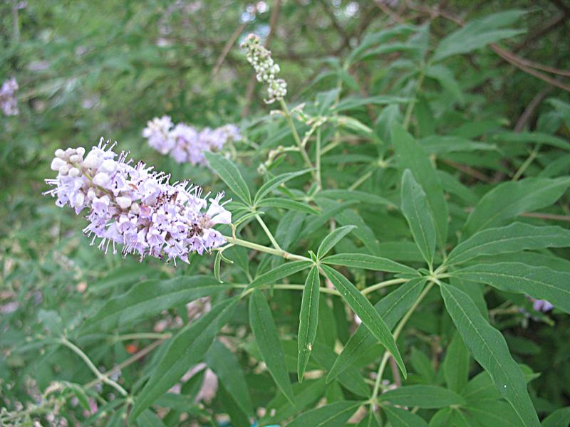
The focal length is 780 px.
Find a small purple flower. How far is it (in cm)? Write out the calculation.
Location: (137, 204)
Opposite edges: (51, 167), (225, 241)
Apparent span = sqrt((225 - 51)**2 + (241 - 167)**2) = 189 px
Physical span ~ 7.6 cm
Depth = focal length * physical span / apparent span = 780 * 7.6 / 189 = 31.4 cm
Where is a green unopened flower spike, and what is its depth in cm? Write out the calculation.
Location: (264, 67)
Opposite edges: (248, 35), (281, 99)
Apparent span = sqrt((281 - 248)**2 + (99 - 35)**2) = 72 px
Physical span ~ 3.6 cm
Depth = focal length * physical span / apparent span = 780 * 3.6 / 72 = 39.0 cm
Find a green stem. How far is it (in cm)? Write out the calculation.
Location: (395, 338)
Opposite edges: (371, 409), (432, 281)
Apparent span = sqrt((432 - 371)**2 + (409 - 281)**2) = 142 px
Physical span ~ 7.0 cm
Depth = focal length * physical span / apparent span = 780 * 7.0 / 142 = 38.5 cm
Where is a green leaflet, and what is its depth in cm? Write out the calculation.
Location: (153, 299)
Opposite edges: (83, 324), (216, 280)
Apparent span = sqrt((216 - 83)**2 + (324 - 280)**2) = 140 px
Physical span ~ 6.7 cm
Depth = focal length * physical span / apparent span = 780 * 6.7 / 140 = 37.3 cm
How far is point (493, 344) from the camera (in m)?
0.324
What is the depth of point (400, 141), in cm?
40.5
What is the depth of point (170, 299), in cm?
36.9
